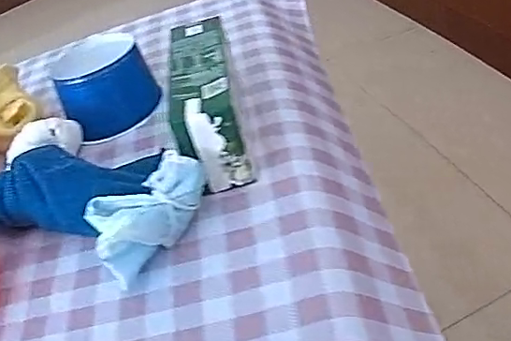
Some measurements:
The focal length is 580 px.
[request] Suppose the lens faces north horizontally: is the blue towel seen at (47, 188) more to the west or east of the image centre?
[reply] west
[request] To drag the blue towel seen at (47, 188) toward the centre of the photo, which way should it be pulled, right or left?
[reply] right
